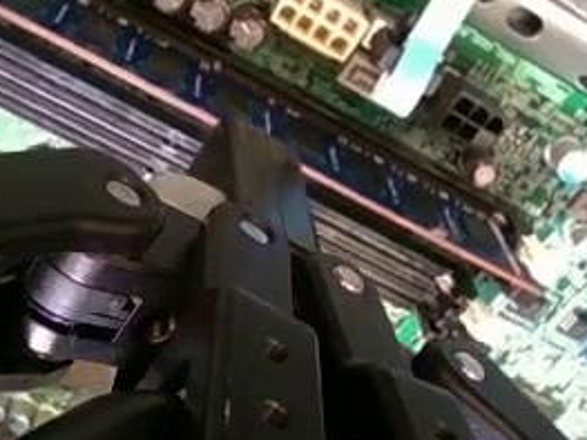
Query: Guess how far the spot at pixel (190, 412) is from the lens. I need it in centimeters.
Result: It's 8.3 centimeters away.
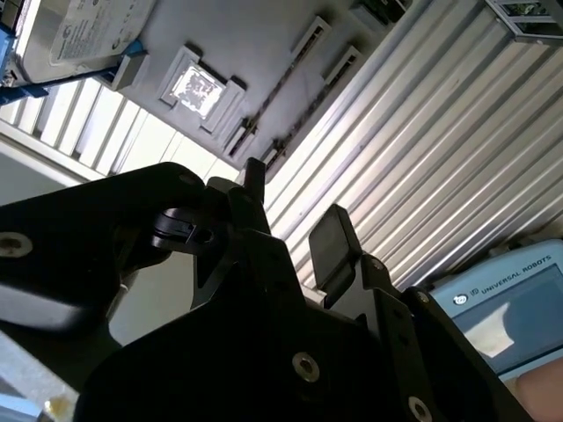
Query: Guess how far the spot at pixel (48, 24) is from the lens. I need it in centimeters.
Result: It's 17.6 centimeters away.
